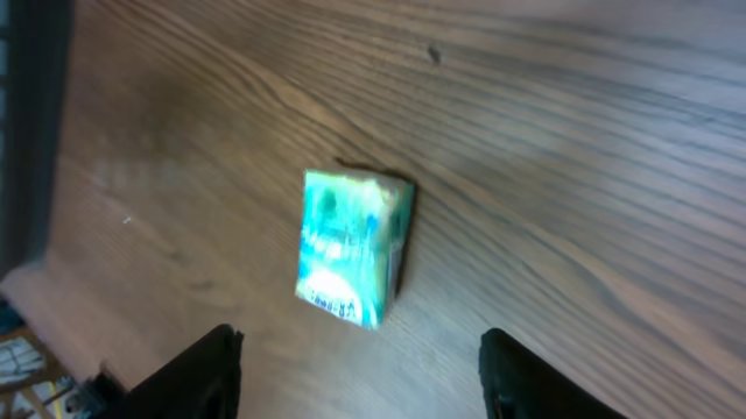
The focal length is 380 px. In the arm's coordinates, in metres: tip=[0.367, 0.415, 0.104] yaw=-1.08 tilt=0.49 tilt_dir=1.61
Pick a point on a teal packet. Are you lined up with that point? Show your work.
Teal packet: at (356, 199)
Going straight down, the gripper lands at: (462, 236)
Gap right in the picture ≈ -0.045 m
Gap up in the picture ≈ 0.020 m
Picture right, in the arm's axes = (cos(yaw), sin(yaw)) = (cos(-1.08), sin(-1.08)) = (0.471, -0.882)
Picture up, in the arm's axes = (-sin(yaw), cos(yaw)) = (0.882, 0.471)
Move = gap right × picture right + gap up × picture up = -0.045 × (0.471, -0.882) + 0.020 × (0.882, 0.471) = (-0.004, 0.049) m
New position = tip + move = (0.367, 0.415) + (-0.004, 0.049) = (0.363, 0.464) m
Distance to move = √((-0.004)² + 0.049²) = 0.049 m
Lined up (within 0.02 m)? 0.049 ≥ 0.02, so no
